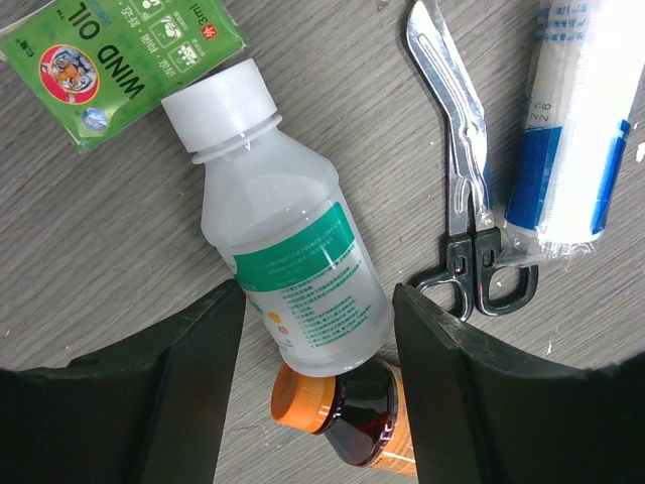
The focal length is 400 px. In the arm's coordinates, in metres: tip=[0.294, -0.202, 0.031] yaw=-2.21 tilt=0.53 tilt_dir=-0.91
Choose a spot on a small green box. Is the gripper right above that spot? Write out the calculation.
Small green box: at (102, 61)
Spot straight below the gripper: (316, 288)
Error right in the picture ~ -0.061 m
Error up in the picture ~ 0.078 m
Picture right, in the arm's axes = (cos(yaw), sin(yaw)) = (cos(-2.21), sin(-2.21)) = (-0.597, -0.803)
Picture up, in the arm's axes = (-sin(yaw), cos(yaw)) = (0.803, -0.597)
Move = error right * picture right + error up * picture up = -0.061 * (-0.597, -0.803) + 0.078 * (0.803, -0.597) = (0.099, 0.002) m
Goal = tip + move = (0.294, -0.202) + (0.099, 0.002) = (0.393, -0.200) m
Length of the move = sqrt(0.099**2 + 0.002**2) = 0.099 m
Lined up (within 0.02 m)? 0.099 >= 0.02, so no
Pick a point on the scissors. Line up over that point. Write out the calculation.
Scissors: at (474, 251)
Spot straight below the gripper: (316, 288)
Error right in the picture ~ 0.070 m
Error up in the picture ~ 0.006 m
Picture right, in the arm's axes = (cos(yaw), sin(yaw)) = (cos(-2.21), sin(-2.21)) = (-0.597, -0.803)
Picture up, in the arm's axes = (-sin(yaw), cos(yaw)) = (0.803, -0.597)
Move = error right * picture right + error up * picture up = 0.070 * (-0.597, -0.803) + 0.006 * (0.803, -0.597) = (-0.037, -0.060) m
Goal = tip + move = (0.294, -0.202) + (-0.037, -0.060) = (0.257, -0.262) m
Length of the move = sqrt((-0.037)**2 + (-0.060)**2) = 0.070 m
Lined up before moving (within 0.02 m)? 0.070 >= 0.02, so no
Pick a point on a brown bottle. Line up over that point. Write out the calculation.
Brown bottle: at (355, 407)
Spot straight below the gripper: (316, 288)
Error right in the picture ~ 0.014 m
Error up in the picture ~ -0.049 m
Picture right, in the arm's axes = (cos(yaw), sin(yaw)) = (cos(-2.21), sin(-2.21)) = (-0.597, -0.803)
Picture up, in the arm's axes = (-sin(yaw), cos(yaw)) = (0.803, -0.597)
Move = error right * picture right + error up * picture up = 0.014 * (-0.597, -0.803) + (-0.049) * (0.803, -0.597) = (-0.048, 0.018) m
Goal = tip + move = (0.294, -0.202) + (-0.048, 0.018) = (0.246, -0.184) m
Length of the move = sqrt((-0.048)**2 + 0.018**2) = 0.051 m
Lined up before moving (within 0.02 m)? 0.051 >= 0.02, so no
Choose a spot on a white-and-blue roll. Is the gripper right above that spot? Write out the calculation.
White-and-blue roll: at (590, 59)
Spot straight below the gripper: (316, 288)
Error right in the picture ~ 0.085 m
Error up in the picture ~ 0.080 m
Picture right, in the arm's axes = (cos(yaw), sin(yaw)) = (cos(-2.21), sin(-2.21)) = (-0.597, -0.803)
Picture up, in the arm's axes = (-sin(yaw), cos(yaw)) = (0.803, -0.597)
Move = error right * picture right + error up * picture up = 0.085 * (-0.597, -0.803) + 0.080 * (0.803, -0.597) = (0.013, -0.116) m
Goal = tip + move = (0.294, -0.202) + (0.013, -0.116) = (0.307, -0.318) m
Length of the move = sqrt(0.013**2 + (-0.116)**2) = 0.117 m
Lined up (within 0.02 m)? 0.117 >= 0.02, so no
